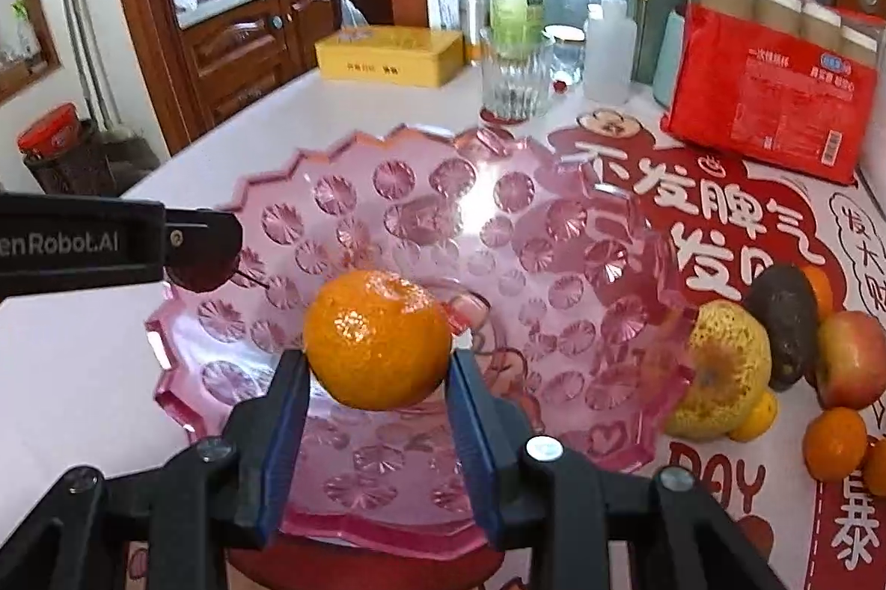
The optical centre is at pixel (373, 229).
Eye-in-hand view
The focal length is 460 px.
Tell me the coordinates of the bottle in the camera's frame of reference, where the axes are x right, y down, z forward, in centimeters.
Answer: [17.4, -29.3, 49.2]
